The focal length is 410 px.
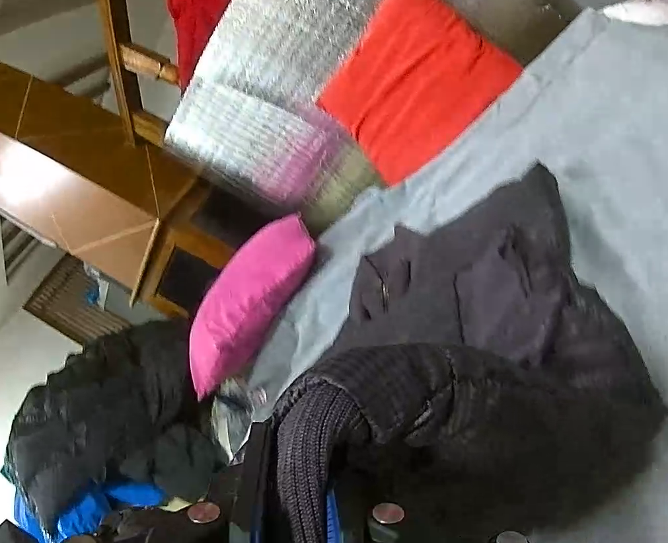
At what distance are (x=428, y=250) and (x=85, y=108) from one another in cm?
128.4

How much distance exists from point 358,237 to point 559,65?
47.1 cm

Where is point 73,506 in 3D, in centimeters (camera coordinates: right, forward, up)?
(-57.9, 66.3, -51.7)

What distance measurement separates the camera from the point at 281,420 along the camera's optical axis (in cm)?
10.6

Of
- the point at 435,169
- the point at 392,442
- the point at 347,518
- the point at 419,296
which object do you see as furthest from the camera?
the point at 435,169

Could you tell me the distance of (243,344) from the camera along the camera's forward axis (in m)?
0.820

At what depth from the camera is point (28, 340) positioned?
3301 millimetres

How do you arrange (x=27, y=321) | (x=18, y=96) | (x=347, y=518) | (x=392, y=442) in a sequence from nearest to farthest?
(x=347, y=518) < (x=392, y=442) < (x=18, y=96) < (x=27, y=321)

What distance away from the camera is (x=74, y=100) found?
1.132m

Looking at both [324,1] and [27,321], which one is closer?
[324,1]

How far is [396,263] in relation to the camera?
595mm

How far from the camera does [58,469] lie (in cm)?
68.2

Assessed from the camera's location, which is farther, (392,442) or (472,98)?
(472,98)

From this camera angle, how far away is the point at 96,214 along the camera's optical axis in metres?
1.092

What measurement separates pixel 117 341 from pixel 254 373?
0.448 metres

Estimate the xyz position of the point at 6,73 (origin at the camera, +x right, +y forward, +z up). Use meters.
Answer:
(-1.162, 1.013, 0.794)

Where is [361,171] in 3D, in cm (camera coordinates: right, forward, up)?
(8.0, 111.2, 27.8)

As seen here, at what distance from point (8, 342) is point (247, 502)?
4588 millimetres

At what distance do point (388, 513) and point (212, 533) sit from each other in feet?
0.121

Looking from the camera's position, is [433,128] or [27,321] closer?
[433,128]

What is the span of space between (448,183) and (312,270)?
1.047 feet

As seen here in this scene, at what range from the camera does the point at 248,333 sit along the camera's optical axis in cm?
80.3

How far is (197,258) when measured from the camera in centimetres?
112.8
